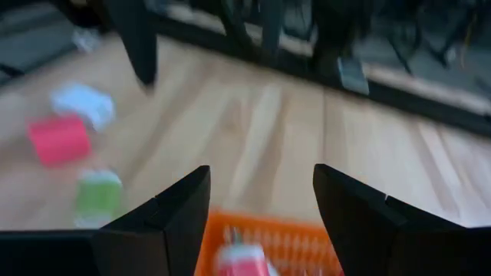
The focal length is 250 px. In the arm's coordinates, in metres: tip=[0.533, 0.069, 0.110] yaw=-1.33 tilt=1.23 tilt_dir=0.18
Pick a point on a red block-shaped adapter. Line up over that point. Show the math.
Red block-shaped adapter: pixel (58, 135)
Going straight down, the gripper lands at: (243, 245)
Error right in the picture: about -0.159 m
Error up in the picture: about 0.091 m
Picture right, in the arm's axes = (cos(yaw), sin(yaw)) = (cos(-1.33), sin(-1.33)) = (0.238, -0.971)
Picture up, in the arm's axes = (-sin(yaw), cos(yaw)) = (0.971, 0.238)
Move = error right * picture right + error up * picture up = -0.159 * (0.238, -0.971) + 0.091 * (0.971, 0.238) = (0.051, 0.176) m
New position = tip + move = (0.533, 0.069) + (0.051, 0.176) = (0.584, 0.245) m
Distance to move = sqrt(0.051^2 + 0.176^2) = 0.183 m
Lined up to begin with (within 0.02 m)? 0.183 >= 0.02, so no
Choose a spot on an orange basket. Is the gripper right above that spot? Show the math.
Orange basket: pixel (295, 242)
Going straight down, the gripper lands at: (243, 245)
Error right in the picture: about 0.041 m
Error up in the picture: about 0.015 m
Picture right, in the arm's axes = (cos(yaw), sin(yaw)) = (cos(-1.33), sin(-1.33)) = (0.238, -0.971)
Picture up, in the arm's axes = (-sin(yaw), cos(yaw)) = (0.971, 0.238)
Move = error right * picture right + error up * picture up = 0.041 * (0.238, -0.971) + 0.015 * (0.971, 0.238) = (0.024, -0.036) m
New position = tip + move = (0.533, 0.069) + (0.024, -0.036) = (0.557, 0.033) m
Distance to move = sqrt(0.024^2 + (-0.036)^2) = 0.043 m
Lined up (within 0.02 m)? 0.043 >= 0.02, so no
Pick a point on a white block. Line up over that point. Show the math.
White block: pixel (77, 99)
Going straight down, the gripper lands at: (243, 245)
Error right in the picture: about -0.174 m
Error up in the picture: about 0.152 m
Picture right, in the arm's axes = (cos(yaw), sin(yaw)) = (cos(-1.33), sin(-1.33)) = (0.238, -0.971)
Picture up, in the arm's axes = (-sin(yaw), cos(yaw)) = (0.971, 0.238)
Move = error right * picture right + error up * picture up = -0.174 * (0.238, -0.971) + 0.152 * (0.971, 0.238) = (0.106, 0.205) m
New position = tip + move = (0.533, 0.069) + (0.106, 0.205) = (0.639, 0.274) m
Distance to move = sqrt(0.106^2 + 0.205^2) = 0.231 m
Lined up to begin with (within 0.02 m)? 0.231 >= 0.02, so no
